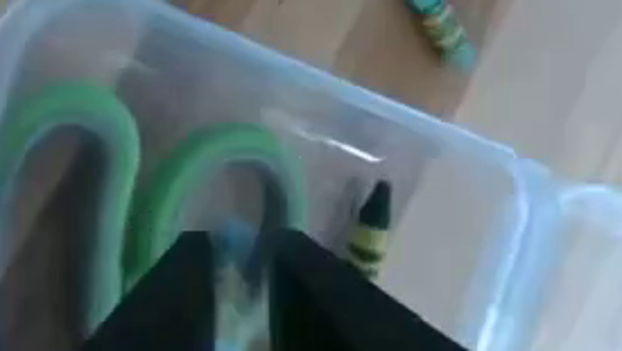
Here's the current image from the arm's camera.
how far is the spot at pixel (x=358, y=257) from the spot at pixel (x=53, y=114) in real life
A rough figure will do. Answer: About 8cm
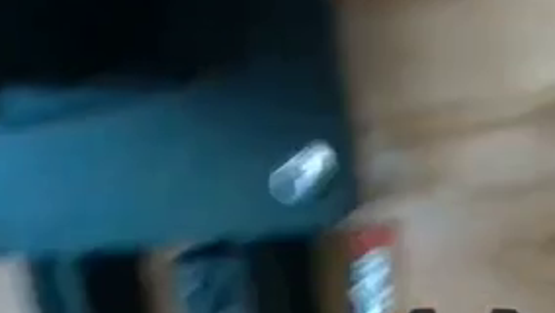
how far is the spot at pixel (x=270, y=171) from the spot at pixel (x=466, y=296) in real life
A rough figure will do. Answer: About 5cm
